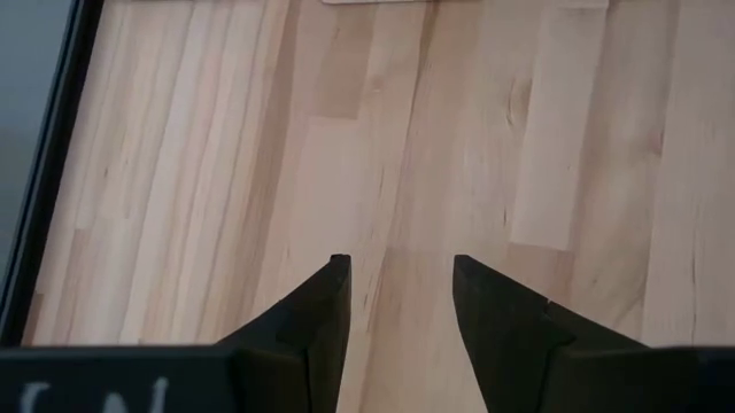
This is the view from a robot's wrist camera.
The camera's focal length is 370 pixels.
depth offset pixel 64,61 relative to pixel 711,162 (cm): 16.2
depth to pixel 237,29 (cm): 37.3
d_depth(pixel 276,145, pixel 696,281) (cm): 9.9
